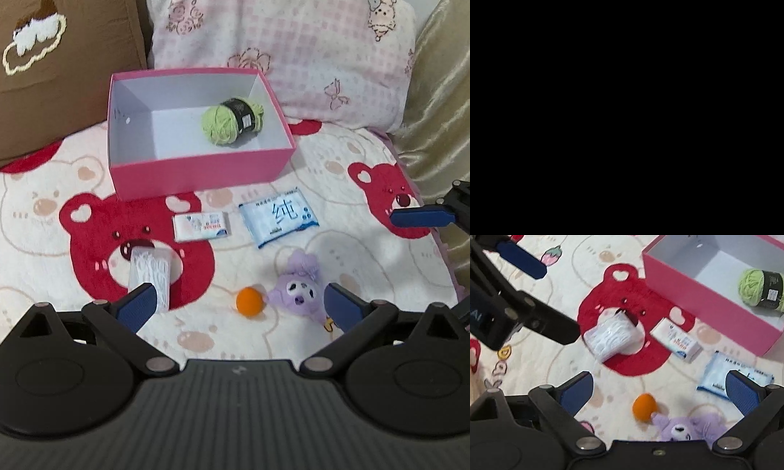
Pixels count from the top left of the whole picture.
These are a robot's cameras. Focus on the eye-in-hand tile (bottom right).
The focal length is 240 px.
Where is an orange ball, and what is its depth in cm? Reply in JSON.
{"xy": [644, 406], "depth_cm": 34.8}
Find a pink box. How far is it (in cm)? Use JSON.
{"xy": [693, 294], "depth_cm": 42.0}
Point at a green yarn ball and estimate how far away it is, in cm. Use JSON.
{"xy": [767, 290], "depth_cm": 42.6}
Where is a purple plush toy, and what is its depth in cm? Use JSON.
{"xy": [687, 429], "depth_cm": 33.2}
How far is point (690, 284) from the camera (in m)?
0.402
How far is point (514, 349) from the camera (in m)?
0.430
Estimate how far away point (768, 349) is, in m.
0.391
